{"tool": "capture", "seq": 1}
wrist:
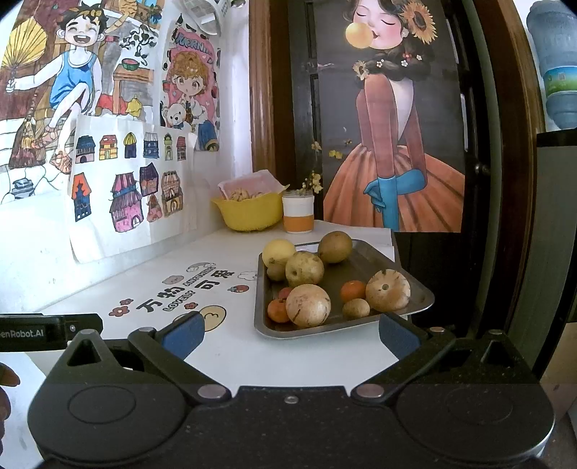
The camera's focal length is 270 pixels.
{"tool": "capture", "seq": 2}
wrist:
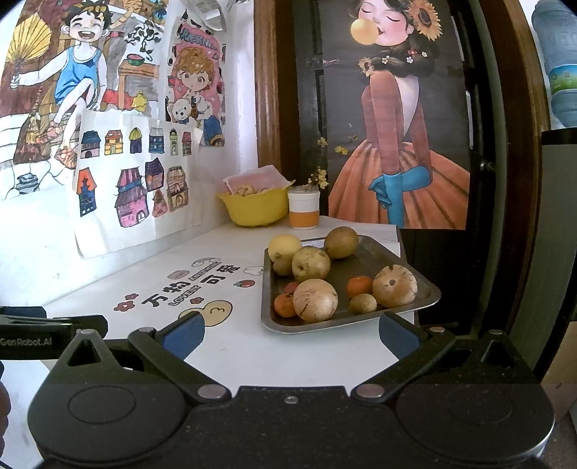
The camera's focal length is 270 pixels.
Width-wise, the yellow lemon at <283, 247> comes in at 5.4 centimetres.
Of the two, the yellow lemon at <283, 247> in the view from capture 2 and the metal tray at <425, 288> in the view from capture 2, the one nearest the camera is the metal tray.
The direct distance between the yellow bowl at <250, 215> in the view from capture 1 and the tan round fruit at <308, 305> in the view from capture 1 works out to 45.4 centimetres.
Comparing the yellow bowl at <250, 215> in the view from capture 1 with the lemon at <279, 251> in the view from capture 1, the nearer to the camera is the lemon.
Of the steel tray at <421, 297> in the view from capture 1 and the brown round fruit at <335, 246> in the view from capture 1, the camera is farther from the brown round fruit.
